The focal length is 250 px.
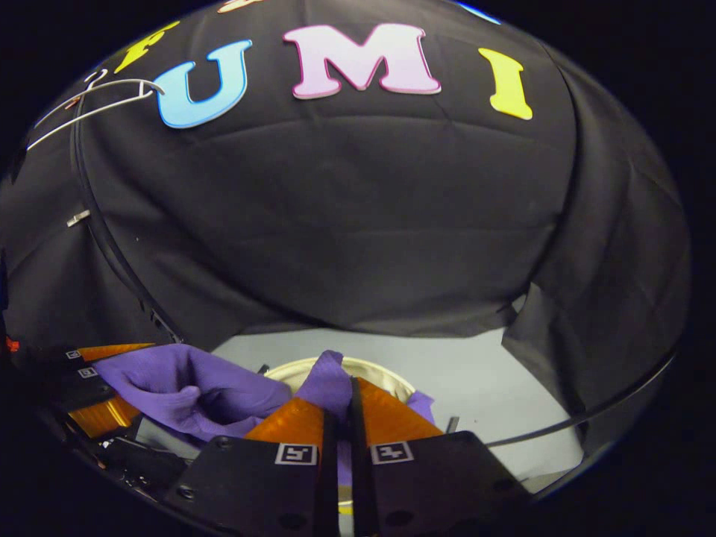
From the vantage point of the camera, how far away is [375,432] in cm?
7.6

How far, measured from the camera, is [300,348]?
1.071 m

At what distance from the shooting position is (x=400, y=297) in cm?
84.7

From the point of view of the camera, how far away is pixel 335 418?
9.2 centimetres

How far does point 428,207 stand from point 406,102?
12.36 inches

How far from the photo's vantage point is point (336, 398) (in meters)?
0.106

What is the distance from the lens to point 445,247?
2.266 ft

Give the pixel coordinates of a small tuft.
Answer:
(327,380)

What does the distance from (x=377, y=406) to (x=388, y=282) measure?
0.692 m

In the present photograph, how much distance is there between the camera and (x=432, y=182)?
542 millimetres

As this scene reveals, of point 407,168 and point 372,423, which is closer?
point 372,423

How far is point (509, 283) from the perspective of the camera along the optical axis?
32.86 inches

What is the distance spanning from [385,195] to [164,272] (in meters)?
0.804

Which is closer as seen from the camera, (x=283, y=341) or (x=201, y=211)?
(x=201, y=211)

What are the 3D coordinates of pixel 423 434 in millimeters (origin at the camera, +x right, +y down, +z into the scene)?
(29, 77, 73)

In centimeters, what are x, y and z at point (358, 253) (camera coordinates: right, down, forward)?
(0.2, -4.8, 69.4)

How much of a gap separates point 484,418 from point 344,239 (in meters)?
1.100

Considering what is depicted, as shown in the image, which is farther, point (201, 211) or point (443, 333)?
point (443, 333)
